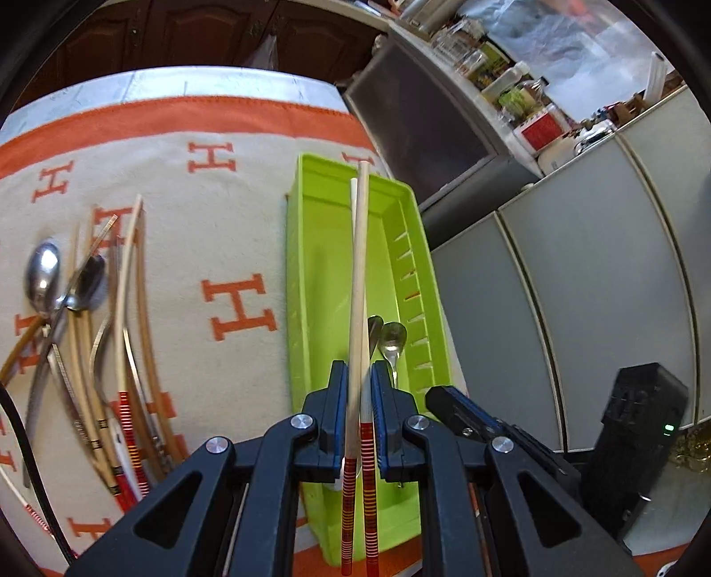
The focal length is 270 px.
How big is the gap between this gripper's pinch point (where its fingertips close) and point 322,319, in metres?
0.085

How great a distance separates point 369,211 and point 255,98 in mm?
211

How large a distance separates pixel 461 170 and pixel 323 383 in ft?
1.777

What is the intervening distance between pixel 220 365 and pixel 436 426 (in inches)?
5.58

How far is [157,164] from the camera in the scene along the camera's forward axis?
6.79 inches

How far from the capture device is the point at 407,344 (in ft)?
0.771

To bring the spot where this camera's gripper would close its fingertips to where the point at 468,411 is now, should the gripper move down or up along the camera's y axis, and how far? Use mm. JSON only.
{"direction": "down", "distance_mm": 30}

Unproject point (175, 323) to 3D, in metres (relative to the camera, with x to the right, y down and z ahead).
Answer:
(-0.118, 0.015, 0.153)

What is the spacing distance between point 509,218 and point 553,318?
0.220 metres

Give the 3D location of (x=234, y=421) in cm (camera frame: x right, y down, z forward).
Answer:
(-7.7, 7.8, 15.3)

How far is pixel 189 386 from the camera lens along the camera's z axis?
0.479 feet

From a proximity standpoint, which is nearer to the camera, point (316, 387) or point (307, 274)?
point (316, 387)

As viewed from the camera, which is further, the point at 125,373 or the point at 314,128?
the point at 314,128

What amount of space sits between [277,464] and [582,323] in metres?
0.549

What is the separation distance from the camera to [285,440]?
2.82 inches

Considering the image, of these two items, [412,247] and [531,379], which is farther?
[531,379]

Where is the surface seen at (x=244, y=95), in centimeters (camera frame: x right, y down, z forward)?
(-13.8, -26.0, 25.3)

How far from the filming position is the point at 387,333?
0.221 meters

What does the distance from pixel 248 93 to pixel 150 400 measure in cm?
35.5

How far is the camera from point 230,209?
0.652 ft

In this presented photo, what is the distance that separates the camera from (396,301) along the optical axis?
251 mm

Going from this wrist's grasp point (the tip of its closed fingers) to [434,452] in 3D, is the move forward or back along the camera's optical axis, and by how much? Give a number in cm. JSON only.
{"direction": "back", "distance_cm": 6.5}

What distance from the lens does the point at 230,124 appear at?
0.734 ft

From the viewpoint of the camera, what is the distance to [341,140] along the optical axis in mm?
299

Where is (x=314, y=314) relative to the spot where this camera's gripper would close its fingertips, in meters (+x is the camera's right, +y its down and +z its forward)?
(-0.030, -0.025, 0.077)

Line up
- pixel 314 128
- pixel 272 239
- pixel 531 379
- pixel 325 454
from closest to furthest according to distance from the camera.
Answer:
pixel 325 454
pixel 272 239
pixel 314 128
pixel 531 379

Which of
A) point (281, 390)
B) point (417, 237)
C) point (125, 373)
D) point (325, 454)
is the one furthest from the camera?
point (417, 237)
